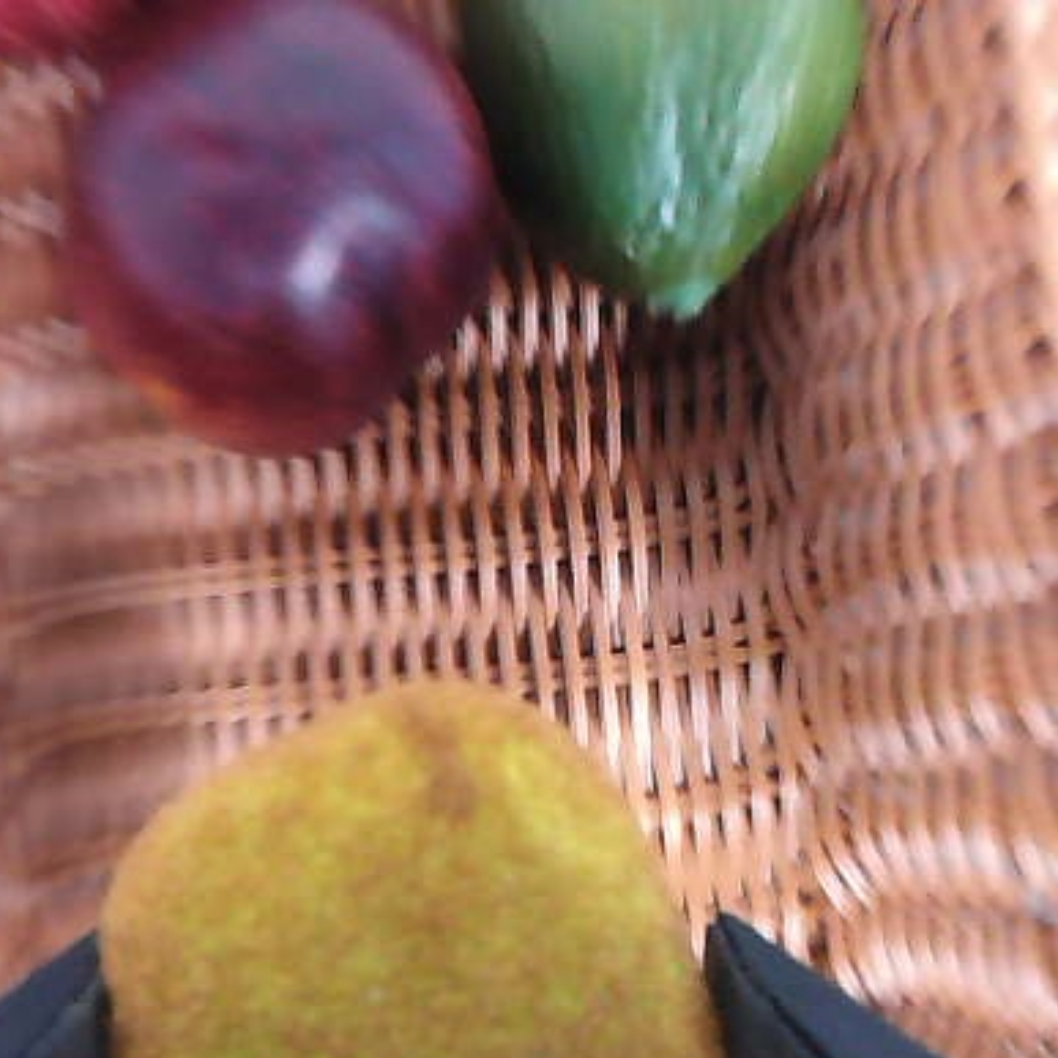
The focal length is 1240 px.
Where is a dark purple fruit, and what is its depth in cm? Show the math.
Position in the image: (282, 220)
Edges: (66, 228), (496, 228)
Size in the image = 496 − 66 = 430 px
Physical size ≈ 5.8 cm
Distance = focal length × physical size / size in the image = 1240 × 5.8 / 430 = 16.7 cm
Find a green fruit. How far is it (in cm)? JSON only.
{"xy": [662, 121], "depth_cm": 17.0}
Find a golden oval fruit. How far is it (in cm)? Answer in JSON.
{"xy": [419, 1012], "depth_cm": 10.1}
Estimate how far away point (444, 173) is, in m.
0.162
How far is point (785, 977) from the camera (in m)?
0.107
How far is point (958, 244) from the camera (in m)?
0.173
